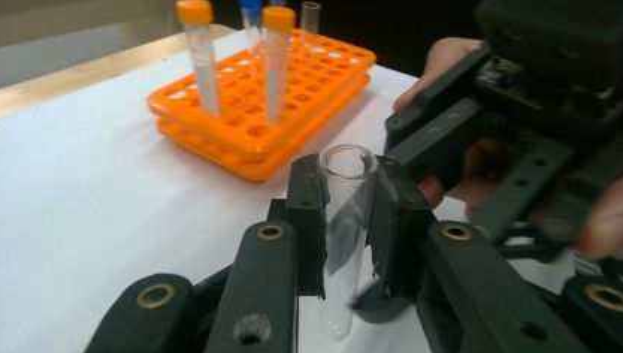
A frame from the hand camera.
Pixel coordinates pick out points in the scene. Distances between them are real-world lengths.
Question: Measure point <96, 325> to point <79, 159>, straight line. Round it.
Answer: roughly 0.16 metres

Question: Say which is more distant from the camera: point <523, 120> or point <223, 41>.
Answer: Point <223, 41> is more distant.

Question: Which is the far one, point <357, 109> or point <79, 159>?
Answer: The farther one is point <357, 109>.

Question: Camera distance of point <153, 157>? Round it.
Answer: The camera is 0.29 metres from point <153, 157>.

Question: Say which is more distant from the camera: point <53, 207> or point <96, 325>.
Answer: Probably point <53, 207>.

